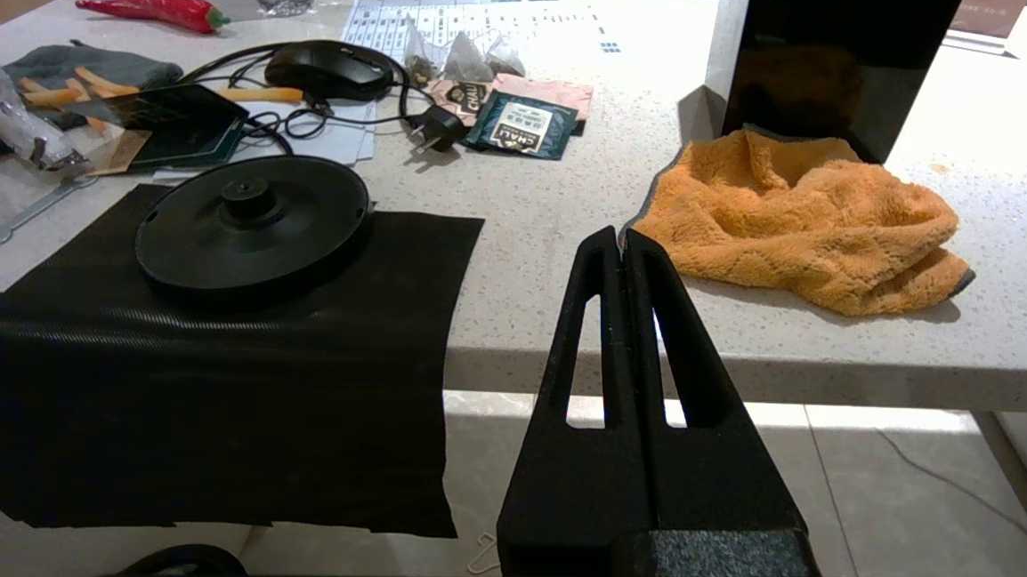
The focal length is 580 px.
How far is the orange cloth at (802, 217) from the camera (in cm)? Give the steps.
Actual size ≈ 18.8 cm
Edge pixels: (657, 181), (961, 257)
Size in the image = √((961 − 657)² + (257 − 181)²) = 313 px
Distance from the camera = focal length × actual size ÷ size in the image = 580 × 18.8 ÷ 313 = 34.8 cm
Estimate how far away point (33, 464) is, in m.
0.32
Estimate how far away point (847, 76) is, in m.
0.41
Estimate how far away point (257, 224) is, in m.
0.34
